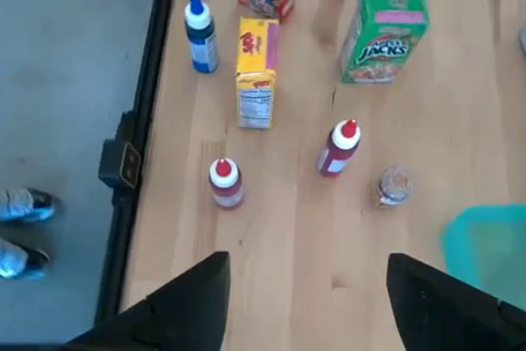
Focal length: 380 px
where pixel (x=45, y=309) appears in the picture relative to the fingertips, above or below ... below
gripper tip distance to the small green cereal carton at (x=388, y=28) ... 39 cm
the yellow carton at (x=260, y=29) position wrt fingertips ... 3 cm to the left, 9 cm up and 32 cm forward
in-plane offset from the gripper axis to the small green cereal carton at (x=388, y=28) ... 11 cm to the right and 9 cm up
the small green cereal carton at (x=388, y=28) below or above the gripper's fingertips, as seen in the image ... above
